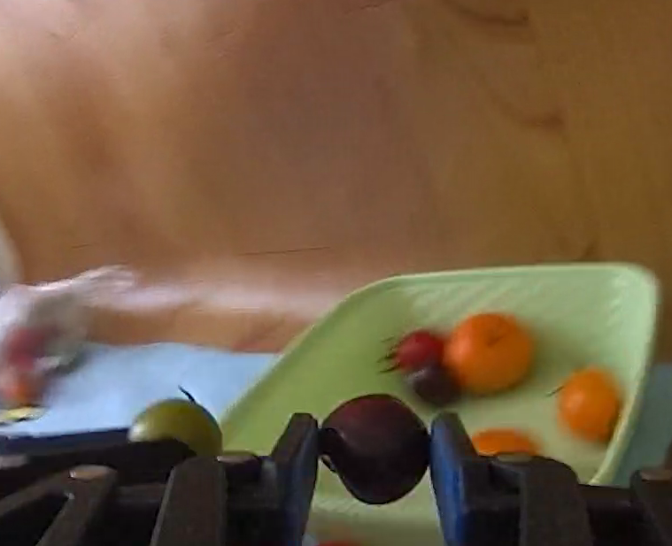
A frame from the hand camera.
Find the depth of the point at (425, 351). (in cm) 31.9
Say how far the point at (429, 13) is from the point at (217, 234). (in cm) 25.2
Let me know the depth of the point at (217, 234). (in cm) 48.7
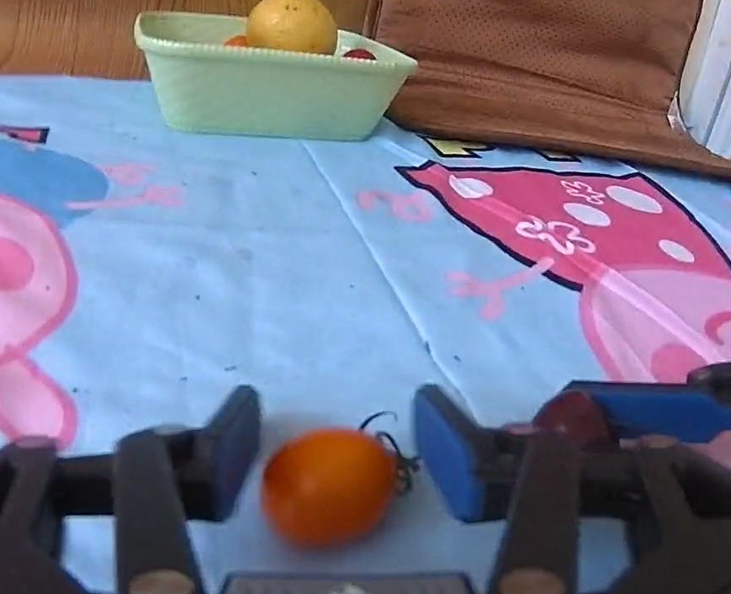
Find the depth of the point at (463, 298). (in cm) 24.2
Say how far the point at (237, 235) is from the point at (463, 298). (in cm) 9.3
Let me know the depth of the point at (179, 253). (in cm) 23.0
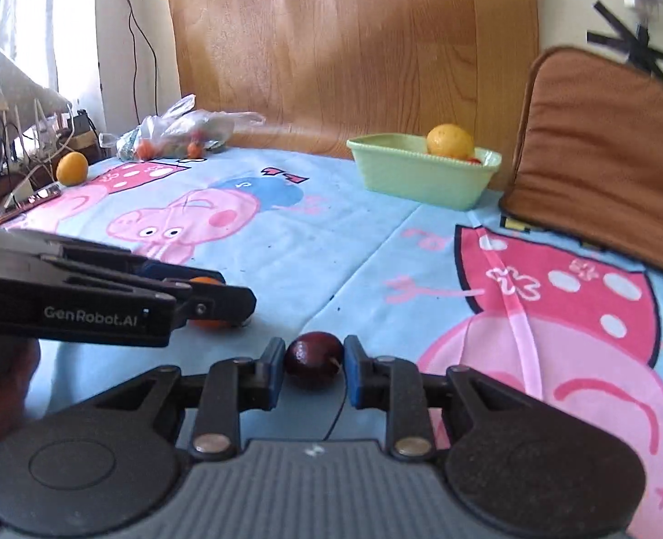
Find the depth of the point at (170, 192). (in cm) 38.1
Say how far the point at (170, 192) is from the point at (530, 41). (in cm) 50.7
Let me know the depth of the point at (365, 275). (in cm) 22.4
